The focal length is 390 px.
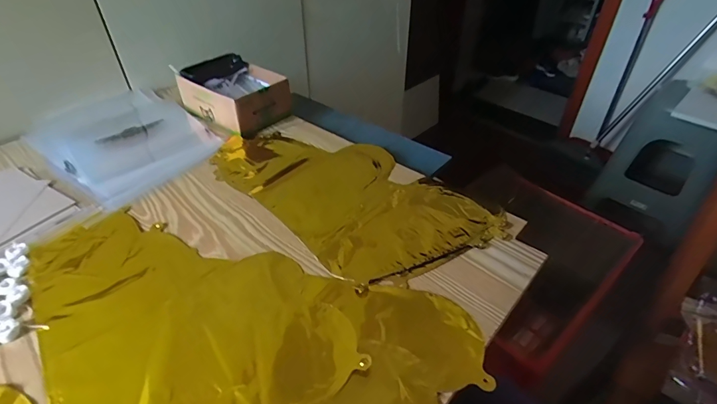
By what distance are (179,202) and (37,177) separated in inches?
9.68

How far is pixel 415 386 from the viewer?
0.343 m

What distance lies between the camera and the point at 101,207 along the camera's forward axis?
0.546 m

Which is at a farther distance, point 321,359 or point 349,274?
point 349,274

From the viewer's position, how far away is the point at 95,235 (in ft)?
1.637

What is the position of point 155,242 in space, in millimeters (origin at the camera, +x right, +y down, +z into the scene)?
(-254, 50, 487)

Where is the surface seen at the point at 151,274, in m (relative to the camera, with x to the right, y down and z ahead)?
(-0.237, 0.083, 0.447)

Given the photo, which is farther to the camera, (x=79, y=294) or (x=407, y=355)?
(x=79, y=294)

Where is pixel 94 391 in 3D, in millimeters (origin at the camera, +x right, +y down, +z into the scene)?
(-233, 167, 345)

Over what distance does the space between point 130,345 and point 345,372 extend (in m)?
0.211

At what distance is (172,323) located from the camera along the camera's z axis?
15.65 inches

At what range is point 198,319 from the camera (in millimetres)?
402

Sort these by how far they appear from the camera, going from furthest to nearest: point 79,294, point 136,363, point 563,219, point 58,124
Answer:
point 563,219 → point 58,124 → point 79,294 → point 136,363

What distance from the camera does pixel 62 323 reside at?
399 millimetres

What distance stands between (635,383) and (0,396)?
0.984m

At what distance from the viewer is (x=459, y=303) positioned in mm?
417

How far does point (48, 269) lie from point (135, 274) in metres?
0.104

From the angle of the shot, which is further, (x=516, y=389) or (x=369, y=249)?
(x=516, y=389)

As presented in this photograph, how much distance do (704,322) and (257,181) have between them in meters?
0.846

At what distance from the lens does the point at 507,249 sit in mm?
477

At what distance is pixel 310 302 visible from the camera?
416mm

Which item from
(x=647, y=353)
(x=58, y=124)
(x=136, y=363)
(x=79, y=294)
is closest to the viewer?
(x=136, y=363)
